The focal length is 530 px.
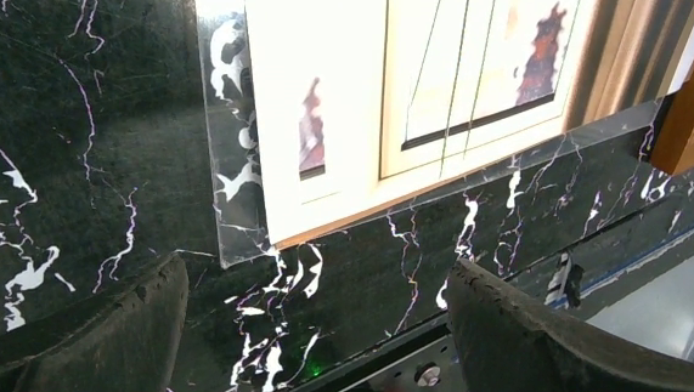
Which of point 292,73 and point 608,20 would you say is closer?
point 292,73

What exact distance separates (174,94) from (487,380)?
0.131m

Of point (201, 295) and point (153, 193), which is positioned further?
point (201, 295)

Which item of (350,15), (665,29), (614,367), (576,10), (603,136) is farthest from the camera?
(603,136)

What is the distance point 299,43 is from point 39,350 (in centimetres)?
13.7

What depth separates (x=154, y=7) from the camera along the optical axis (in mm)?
158

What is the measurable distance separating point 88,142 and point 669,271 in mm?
594

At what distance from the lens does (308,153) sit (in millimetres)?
213

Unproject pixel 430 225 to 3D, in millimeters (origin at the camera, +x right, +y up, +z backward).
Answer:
(46, -16, -295)

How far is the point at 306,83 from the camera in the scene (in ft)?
0.642

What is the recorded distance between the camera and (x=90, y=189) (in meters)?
0.176

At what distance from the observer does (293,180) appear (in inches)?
8.51

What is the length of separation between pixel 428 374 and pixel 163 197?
269 millimetres

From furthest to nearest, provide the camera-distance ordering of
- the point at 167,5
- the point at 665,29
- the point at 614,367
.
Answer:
the point at 665,29, the point at 167,5, the point at 614,367

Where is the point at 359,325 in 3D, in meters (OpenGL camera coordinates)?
(0.007, -0.077, -0.310)

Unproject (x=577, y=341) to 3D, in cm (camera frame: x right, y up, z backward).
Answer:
(3.7, -2.4, -8.6)

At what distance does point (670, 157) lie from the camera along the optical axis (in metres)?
0.383

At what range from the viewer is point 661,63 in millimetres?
324

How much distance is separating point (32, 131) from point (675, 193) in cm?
49.4

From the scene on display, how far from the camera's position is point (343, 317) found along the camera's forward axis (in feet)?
0.972

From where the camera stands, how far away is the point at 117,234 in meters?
0.191

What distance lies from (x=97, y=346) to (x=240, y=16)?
0.118 meters

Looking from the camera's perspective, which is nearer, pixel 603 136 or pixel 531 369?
pixel 531 369
